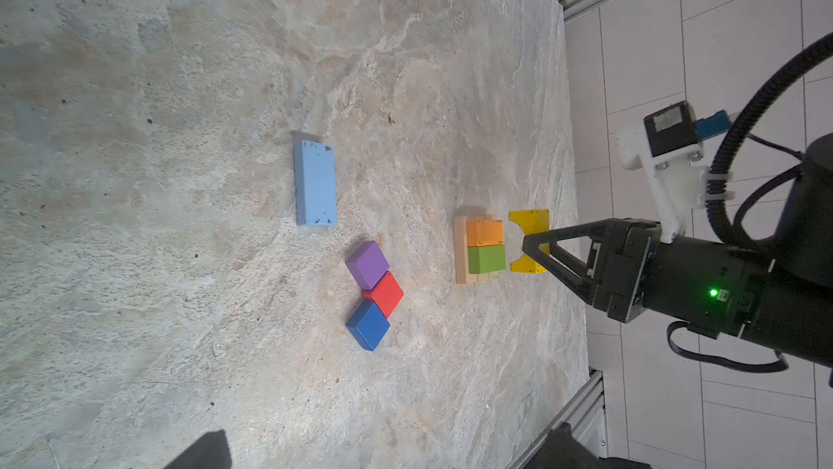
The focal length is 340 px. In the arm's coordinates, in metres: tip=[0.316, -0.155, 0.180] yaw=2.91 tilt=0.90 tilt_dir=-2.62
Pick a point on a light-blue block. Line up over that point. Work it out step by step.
Light-blue block: at (313, 155)
Going straight down, the gripper lands at: (203, 361)
Gap right in the image: about 0.066 m
Gap up in the image: about 0.140 m
Image right, in the arm's axes = (cos(yaw), sin(yaw)) = (cos(2.91), sin(2.91)) = (-0.973, 0.230)
Image up, in the arm's axes = (-sin(yaw), cos(yaw)) = (-0.230, -0.973)
Move = gap right * image right + gap up * image up = 0.066 * (-0.973, 0.230) + 0.140 * (-0.230, -0.973) = (-0.096, -0.121) m
Target = tip + move = (0.316, -0.155) + (-0.096, -0.121) = (0.220, -0.276) m
Distance to move = sqrt((-0.096)^2 + (-0.121)^2) = 0.154 m
Lined up before the move (within 0.02 m)? 0.154 >= 0.02, so no
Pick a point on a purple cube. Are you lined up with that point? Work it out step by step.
Purple cube: at (367, 264)
Going straight down, the gripper lands at: (203, 361)
Gap right in the image: about 0.123 m
Gap up in the image: about 0.063 m
Image right, in the arm's axes = (cos(yaw), sin(yaw)) = (cos(2.91), sin(2.91)) = (-0.973, 0.230)
Image up, in the arm's axes = (-sin(yaw), cos(yaw)) = (-0.230, -0.973)
Move = gap right * image right + gap up * image up = 0.123 * (-0.973, 0.230) + 0.063 * (-0.230, -0.973) = (-0.134, -0.033) m
Target = tip + move = (0.316, -0.155) + (-0.134, -0.033) = (0.182, -0.188) m
Distance to move = sqrt((-0.134)^2 + (-0.033)^2) = 0.138 m
Lined up (within 0.02 m)? 0.138 >= 0.02, so no
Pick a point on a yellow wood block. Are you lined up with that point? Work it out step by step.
Yellow wood block: at (531, 219)
Going straight down, the gripper lands at: (203, 361)
Gap right in the image: about 0.266 m
Gap up in the image: about 0.106 m
Image right, in the arm's axes = (cos(yaw), sin(yaw)) = (cos(2.91), sin(2.91)) = (-0.973, 0.230)
Image up, in the arm's axes = (-sin(yaw), cos(yaw)) = (-0.230, -0.973)
Move = gap right * image right + gap up * image up = 0.266 * (-0.973, 0.230) + 0.106 * (-0.230, -0.973) = (-0.283, -0.042) m
Target = tip + move = (0.316, -0.155) + (-0.283, -0.042) = (0.033, -0.197) m
Distance to move = sqrt((-0.283)^2 + (-0.042)^2) = 0.286 m
Lined up (within 0.02 m)? 0.286 >= 0.02, so no
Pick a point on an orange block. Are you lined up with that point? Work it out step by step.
Orange block: at (484, 230)
Going straight down, the gripper lands at: (203, 361)
Gap right in the image: about 0.289 m
Gap up in the image: about 0.107 m
Image right, in the arm's axes = (cos(yaw), sin(yaw)) = (cos(2.91), sin(2.91)) = (-0.973, 0.230)
Image up, in the arm's axes = (-sin(yaw), cos(yaw)) = (-0.230, -0.973)
Move = gap right * image right + gap up * image up = 0.289 * (-0.973, 0.230) + 0.107 * (-0.230, -0.973) = (-0.306, -0.038) m
Target = tip + move = (0.316, -0.155) + (-0.306, -0.038) = (0.010, -0.193) m
Distance to move = sqrt((-0.306)^2 + (-0.038)^2) = 0.308 m
Lined up (within 0.02 m)? 0.308 >= 0.02, so no
